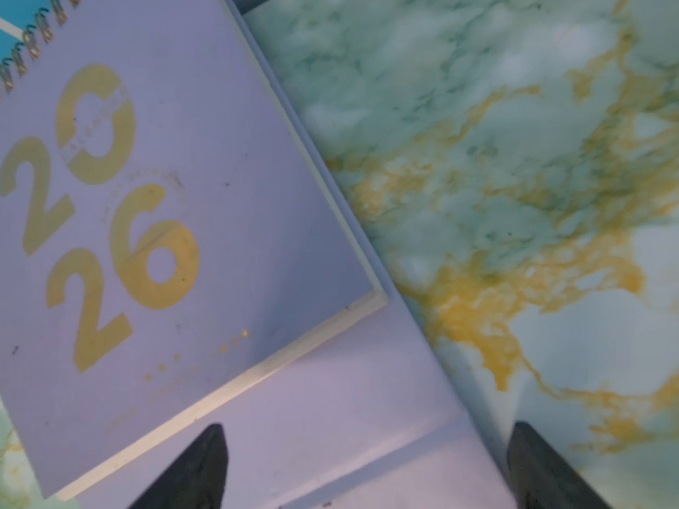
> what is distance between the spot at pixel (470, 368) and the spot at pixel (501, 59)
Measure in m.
approx. 0.08 m
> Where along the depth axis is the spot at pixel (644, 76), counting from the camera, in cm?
approx. 8 cm
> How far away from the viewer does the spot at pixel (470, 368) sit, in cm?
approx. 10 cm
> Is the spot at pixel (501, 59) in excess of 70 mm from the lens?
yes
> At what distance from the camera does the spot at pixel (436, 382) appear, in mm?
approx. 102 mm
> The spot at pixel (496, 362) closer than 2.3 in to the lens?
no
